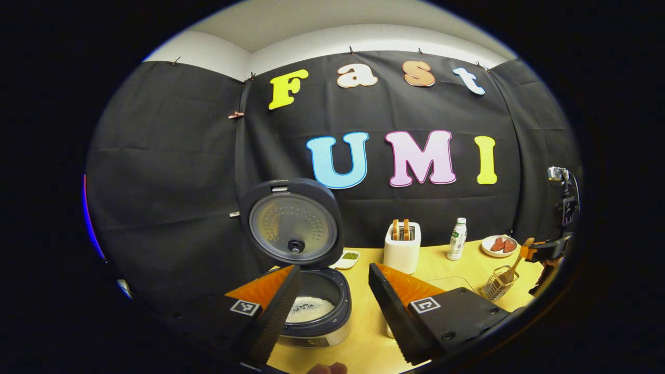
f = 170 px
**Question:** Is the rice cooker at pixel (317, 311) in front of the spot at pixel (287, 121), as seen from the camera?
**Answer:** yes

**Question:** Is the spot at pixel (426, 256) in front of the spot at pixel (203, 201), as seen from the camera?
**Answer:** yes

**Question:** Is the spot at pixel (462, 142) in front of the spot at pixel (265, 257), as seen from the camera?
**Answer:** no

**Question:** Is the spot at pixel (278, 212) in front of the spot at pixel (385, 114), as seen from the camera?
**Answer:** yes

